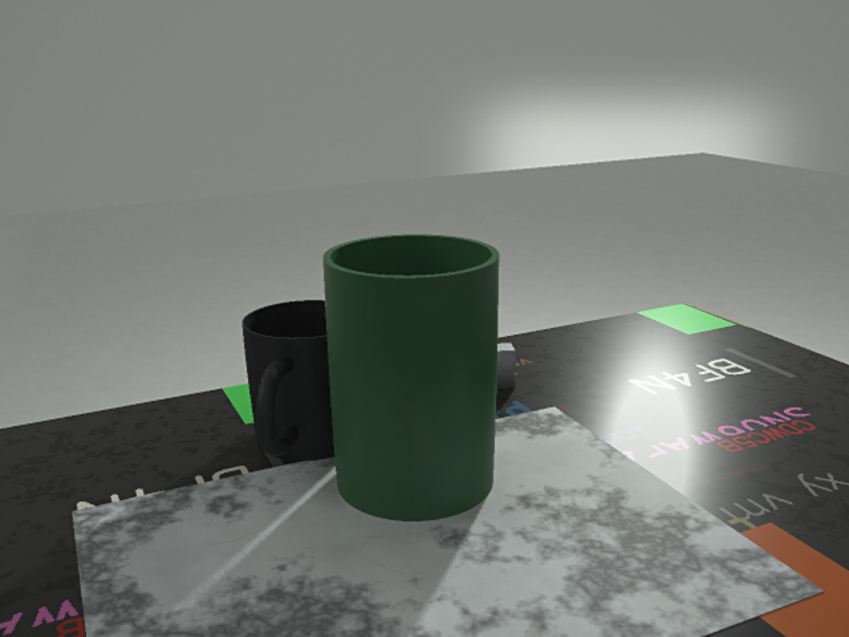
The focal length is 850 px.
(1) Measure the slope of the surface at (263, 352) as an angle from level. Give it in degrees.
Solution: ~89°
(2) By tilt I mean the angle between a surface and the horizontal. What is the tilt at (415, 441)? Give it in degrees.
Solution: ~89°
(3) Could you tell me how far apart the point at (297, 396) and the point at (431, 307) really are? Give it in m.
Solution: ~0.12 m
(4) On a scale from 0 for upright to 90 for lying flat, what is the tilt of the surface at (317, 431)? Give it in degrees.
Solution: ~3°
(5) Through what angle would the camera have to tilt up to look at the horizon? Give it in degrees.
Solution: ~19°
